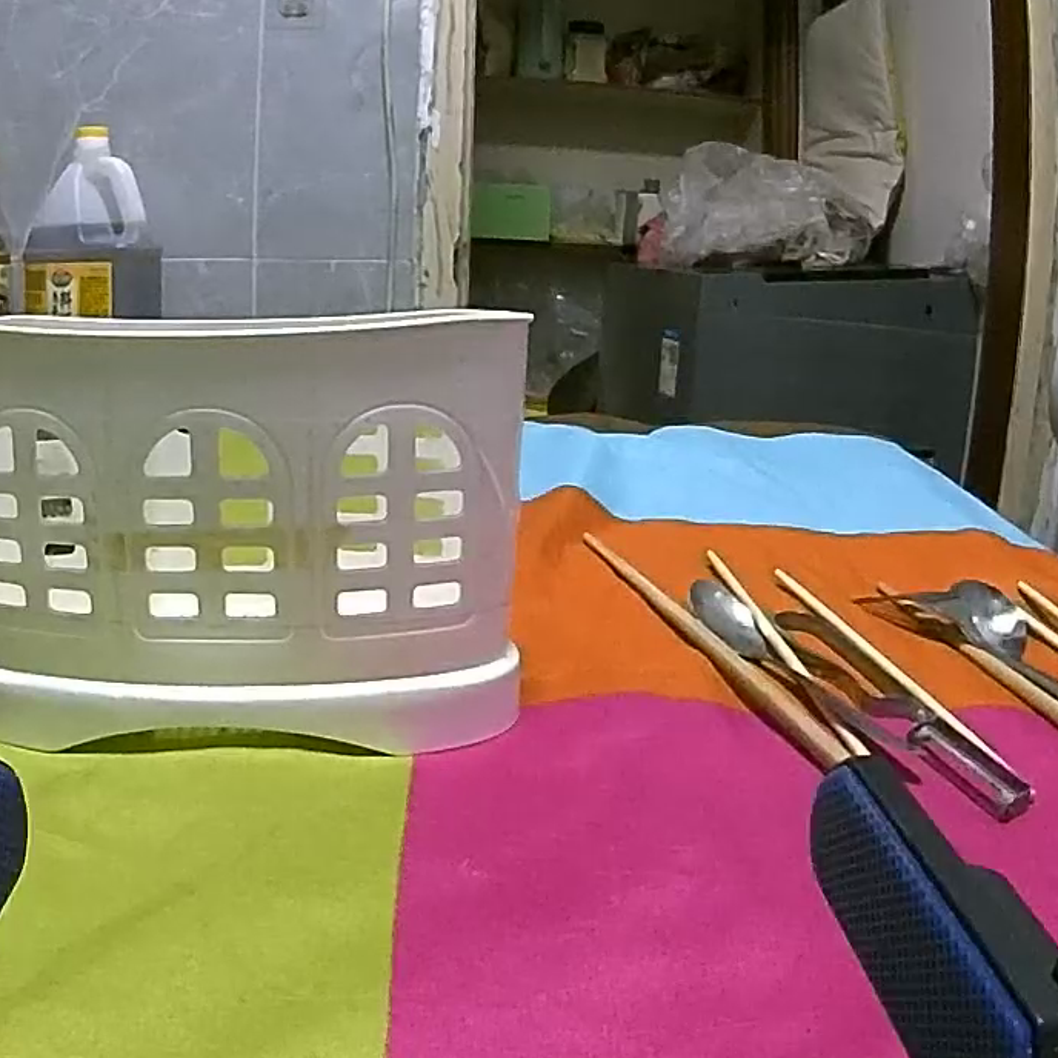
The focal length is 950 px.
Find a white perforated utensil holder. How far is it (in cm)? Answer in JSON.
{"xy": [254, 526], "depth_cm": 25.8}
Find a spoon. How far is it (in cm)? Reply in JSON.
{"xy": [989, 783], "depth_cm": 24.4}
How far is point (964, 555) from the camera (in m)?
0.438
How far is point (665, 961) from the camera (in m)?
0.188
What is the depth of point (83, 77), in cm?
85.4
